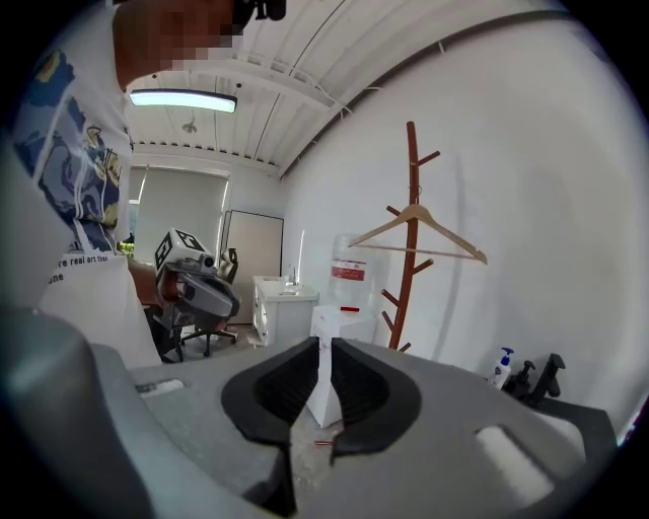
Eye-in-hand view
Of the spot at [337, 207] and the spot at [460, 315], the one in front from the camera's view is the spot at [460, 315].
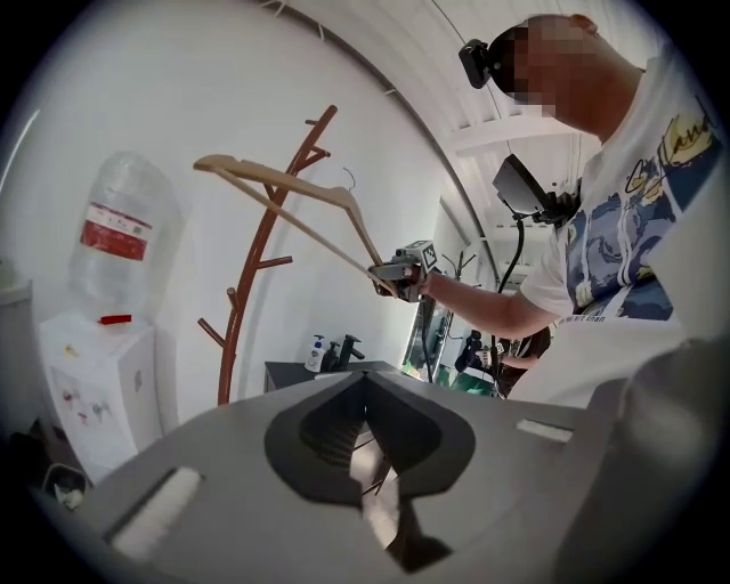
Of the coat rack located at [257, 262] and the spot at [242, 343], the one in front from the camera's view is the coat rack located at [257, 262].
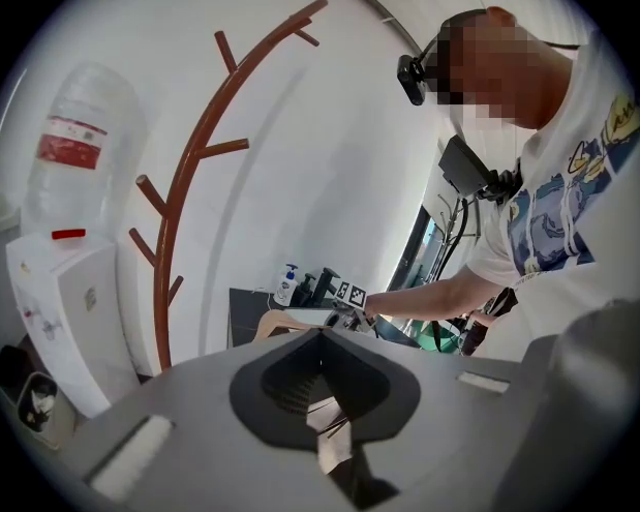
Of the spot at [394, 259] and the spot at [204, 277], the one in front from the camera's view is the spot at [204, 277].
